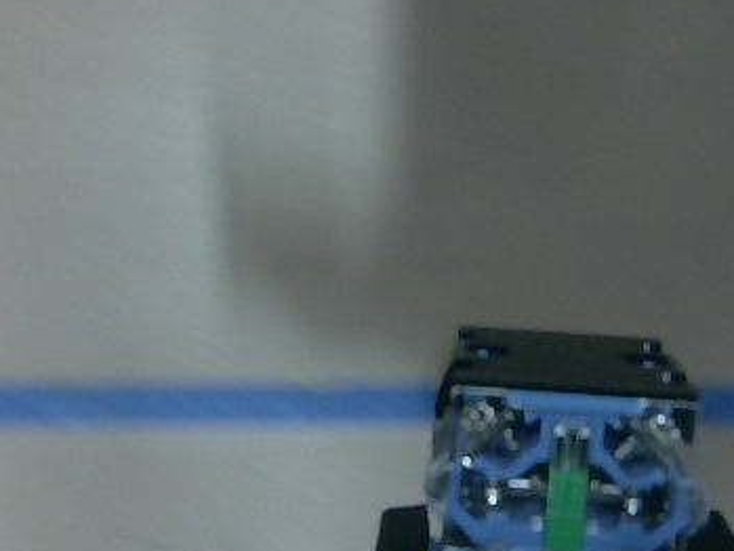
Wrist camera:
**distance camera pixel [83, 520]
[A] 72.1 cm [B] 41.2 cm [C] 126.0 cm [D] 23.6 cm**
[D] 23.6 cm

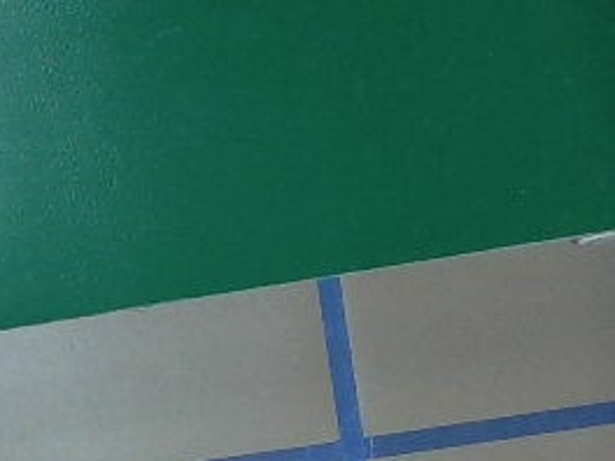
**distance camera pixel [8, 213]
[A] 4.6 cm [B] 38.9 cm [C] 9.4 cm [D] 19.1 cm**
[B] 38.9 cm

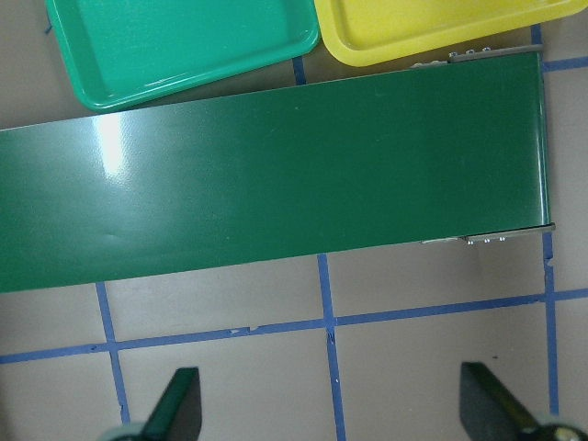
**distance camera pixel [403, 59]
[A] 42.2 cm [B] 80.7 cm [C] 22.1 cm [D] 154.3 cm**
[A] 42.2 cm

